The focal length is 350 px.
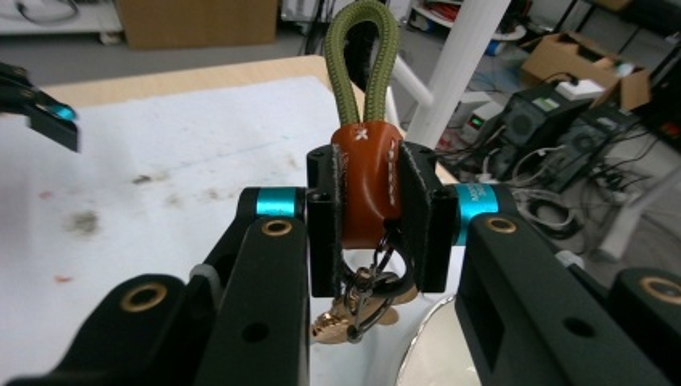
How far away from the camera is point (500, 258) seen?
6.3 cm

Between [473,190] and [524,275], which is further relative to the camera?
[473,190]

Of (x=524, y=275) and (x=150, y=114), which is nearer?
(x=524, y=275)

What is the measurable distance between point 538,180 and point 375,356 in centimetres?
157.5

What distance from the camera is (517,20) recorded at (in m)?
2.750

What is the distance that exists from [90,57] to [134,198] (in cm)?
173.1

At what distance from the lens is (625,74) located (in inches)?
77.34

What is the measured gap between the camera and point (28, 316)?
0.822ft

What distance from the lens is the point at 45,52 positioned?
1577 mm

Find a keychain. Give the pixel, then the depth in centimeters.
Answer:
(367, 188), 9.7 centimeters

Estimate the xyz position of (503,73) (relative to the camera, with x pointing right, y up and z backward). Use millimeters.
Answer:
(1157, 844, -2460)

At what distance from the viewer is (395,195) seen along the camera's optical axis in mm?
99

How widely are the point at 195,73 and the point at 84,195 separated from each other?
269 mm

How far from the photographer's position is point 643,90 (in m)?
2.087

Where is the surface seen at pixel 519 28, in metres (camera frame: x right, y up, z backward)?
(1.405, 1.285, -2.712)

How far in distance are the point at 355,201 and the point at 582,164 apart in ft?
5.453

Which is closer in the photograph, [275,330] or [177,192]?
[275,330]

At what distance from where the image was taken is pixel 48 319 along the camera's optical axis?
9.91 inches
